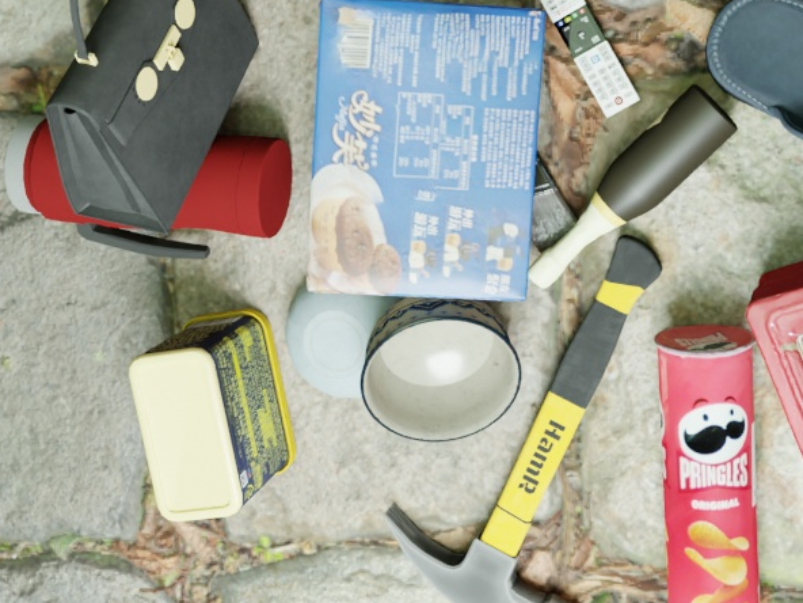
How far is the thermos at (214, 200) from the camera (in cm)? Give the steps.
Opposite edges: (5, 182), (289, 202)
Physical span across the view ≈ 21.8 cm
Span in the image = √((289 − 5)² + (202 − 182)²) = 285 px
Focal length ≈ 1240 px
Depth = focal length × physical span ÷ span in the image = 1240 × 21.8 ÷ 285 = 94.8 cm
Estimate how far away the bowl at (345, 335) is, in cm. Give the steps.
Opposite edges: (367, 295), (331, 396)
Physical span across the view ≈ 8.3 cm
Span in the image = √((367 − 331)² + (396 − 295)²) = 107 px
Depth = focal length × physical span ÷ span in the image = 1240 × 8.3 ÷ 107 = 96.2 cm
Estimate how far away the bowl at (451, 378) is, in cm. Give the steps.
Opposite edges: (362, 372), (521, 372)
Physical span across the view ≈ 11.7 cm
Span in the image = 521 − 362 = 159 px
Depth = focal length × physical span ÷ span in the image = 1240 × 11.7 ÷ 159 = 91.2 cm
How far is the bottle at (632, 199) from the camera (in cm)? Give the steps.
Opposite edges: (531, 283), (717, 104)
Physical span across the view ≈ 18.6 cm
Span in the image = √((717 − 531)² + (283 − 104)²) = 258 px
Depth = focal length × physical span ÷ span in the image = 1240 × 18.6 ÷ 258 = 89.4 cm
